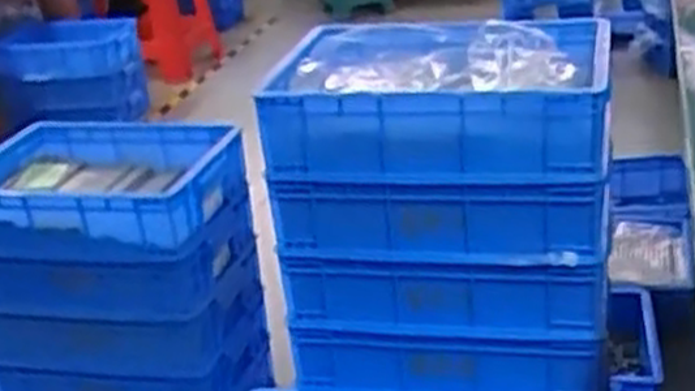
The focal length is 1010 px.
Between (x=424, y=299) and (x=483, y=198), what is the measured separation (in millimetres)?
156

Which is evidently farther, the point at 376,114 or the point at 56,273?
the point at 56,273

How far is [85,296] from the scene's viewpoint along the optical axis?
153.3 centimetres

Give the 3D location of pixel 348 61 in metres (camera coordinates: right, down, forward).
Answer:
(0.002, -0.175, 1.328)

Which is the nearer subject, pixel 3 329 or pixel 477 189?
pixel 477 189

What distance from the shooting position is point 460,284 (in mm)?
1207

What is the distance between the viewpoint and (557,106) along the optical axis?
108.8 cm

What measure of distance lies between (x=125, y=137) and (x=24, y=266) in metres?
0.306

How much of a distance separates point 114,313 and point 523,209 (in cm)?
69.8

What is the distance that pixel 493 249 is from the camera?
1.175 m

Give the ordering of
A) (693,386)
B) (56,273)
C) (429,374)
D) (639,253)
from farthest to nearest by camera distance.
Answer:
(639,253)
(693,386)
(56,273)
(429,374)

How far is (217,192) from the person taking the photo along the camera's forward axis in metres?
1.620

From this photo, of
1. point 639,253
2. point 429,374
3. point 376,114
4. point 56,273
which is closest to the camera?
point 376,114

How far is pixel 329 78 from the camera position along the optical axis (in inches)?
51.32

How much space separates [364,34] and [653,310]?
2.687 feet

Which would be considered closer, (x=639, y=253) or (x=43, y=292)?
(x=43, y=292)

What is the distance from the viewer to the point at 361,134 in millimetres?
1162

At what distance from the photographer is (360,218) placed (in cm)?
120.2

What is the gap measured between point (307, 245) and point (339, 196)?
3.33 inches

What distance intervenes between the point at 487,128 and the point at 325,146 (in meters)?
0.187

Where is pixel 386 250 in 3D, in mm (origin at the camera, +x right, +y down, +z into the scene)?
(47, 66, 1213)

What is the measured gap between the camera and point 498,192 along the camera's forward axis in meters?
1.144

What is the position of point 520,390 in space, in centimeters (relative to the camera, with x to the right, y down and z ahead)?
(21.3, 23.9, 123.5)
